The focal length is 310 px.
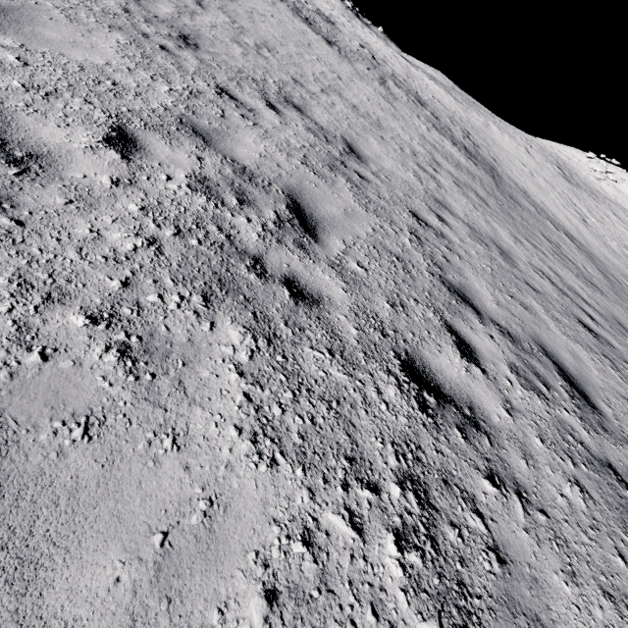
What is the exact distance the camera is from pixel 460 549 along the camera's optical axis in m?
1.84

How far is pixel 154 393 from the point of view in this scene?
164 cm

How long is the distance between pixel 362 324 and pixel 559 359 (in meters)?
3.50

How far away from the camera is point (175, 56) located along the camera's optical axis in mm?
5555

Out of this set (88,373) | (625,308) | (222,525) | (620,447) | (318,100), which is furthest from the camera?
(625,308)

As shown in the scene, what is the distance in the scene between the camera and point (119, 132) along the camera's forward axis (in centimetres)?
317

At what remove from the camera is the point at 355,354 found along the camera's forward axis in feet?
8.44

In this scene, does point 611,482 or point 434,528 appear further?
point 611,482

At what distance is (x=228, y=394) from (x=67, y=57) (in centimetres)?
467

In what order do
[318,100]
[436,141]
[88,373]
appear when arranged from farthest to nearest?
1. [436,141]
2. [318,100]
3. [88,373]

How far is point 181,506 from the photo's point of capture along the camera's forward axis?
4.49 ft

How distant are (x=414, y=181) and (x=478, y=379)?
20.1 feet

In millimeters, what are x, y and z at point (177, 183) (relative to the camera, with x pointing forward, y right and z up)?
(3051, -1330, 1273)

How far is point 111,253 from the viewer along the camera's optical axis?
6.97ft

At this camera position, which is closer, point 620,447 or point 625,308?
point 620,447

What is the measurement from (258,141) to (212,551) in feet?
16.2

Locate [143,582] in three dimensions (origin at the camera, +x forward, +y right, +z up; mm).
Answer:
(1166, -632, -997)

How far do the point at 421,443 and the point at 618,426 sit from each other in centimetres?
350

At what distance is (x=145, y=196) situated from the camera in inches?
106

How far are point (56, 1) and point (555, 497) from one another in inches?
343

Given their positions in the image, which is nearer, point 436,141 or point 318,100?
point 318,100

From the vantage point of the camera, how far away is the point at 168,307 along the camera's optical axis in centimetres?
204

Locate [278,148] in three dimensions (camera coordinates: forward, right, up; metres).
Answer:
(4.88, -0.56, 2.57)
